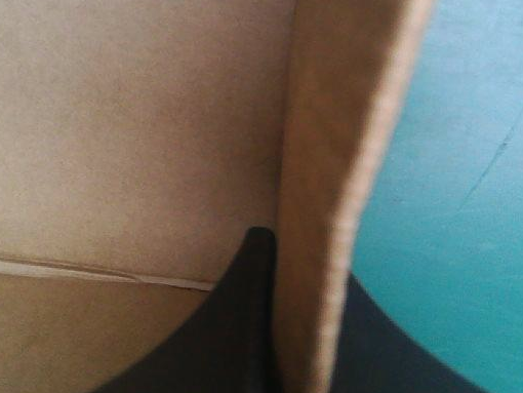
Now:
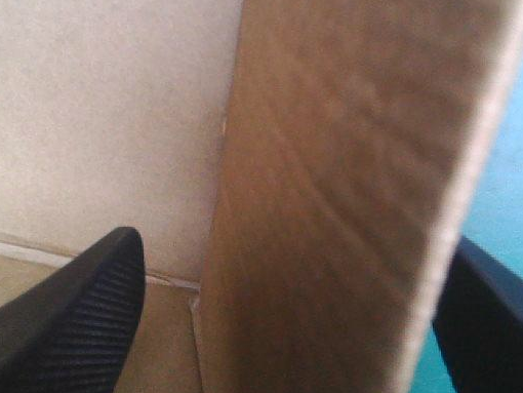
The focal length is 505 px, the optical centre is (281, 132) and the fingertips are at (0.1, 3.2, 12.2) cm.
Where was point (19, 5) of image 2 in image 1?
out of view
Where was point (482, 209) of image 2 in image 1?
[407, 177]
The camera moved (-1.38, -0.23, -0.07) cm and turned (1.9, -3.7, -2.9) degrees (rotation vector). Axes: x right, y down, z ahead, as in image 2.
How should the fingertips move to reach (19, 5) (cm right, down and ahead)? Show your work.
In image 1: out of view, so can't triangulate
Depth by eye ≈ 14.8 cm
Right of the camera = (x - centre x) * depth / focal length = (19 - 281) * 14.8 / 505 = -7.7 cm
Down from the camera = (y - centre y) * depth / focal length = (5 - 132) * 14.8 / 505 = -3.7 cm
Offset = (right, down, depth) - fingertips = (-7.7, -3.7, 14.8) - (0.1, 3.2, 12.2) = (-7.8, -6.9, 2.6) cm
Is that point where the fingertips would close? no
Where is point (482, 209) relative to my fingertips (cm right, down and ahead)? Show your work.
In image 1: (407, 177)
Lens distortion: small
With the camera's turn undone = (407, 177) rotated by (-1.9, 3.7, 2.9) degrees = (440, 202)
Disparity in x = 440 - 482 = -42 px
Pixels from centre = 440 - 281 = 159 px
Depth = (focal length * move right - pixels from centre * move ahead) / disparity = (505 * (-1.38) - 159 * (-0.07)) / (-42) = (-696.9 - (-11.13)) / (-42) = -685.77 / (-42) = 16.3 cm
Right of the camera = (x - centre x) * depth / focal length = (482 - 281) * 16.3 / 505 = 6.5 cm
Down from the camera = (y - centre y) * depth / focal length = (209 - 132) * 16.3 / 505 = 2.5 cm
Offset = (right, down, depth) - fingertips = (6.5, 2.5, 16.3) - (0.1, 3.2, 12.2) = (6.4, -0.7, 4.1) cm
Is that point where the fingertips would close? no
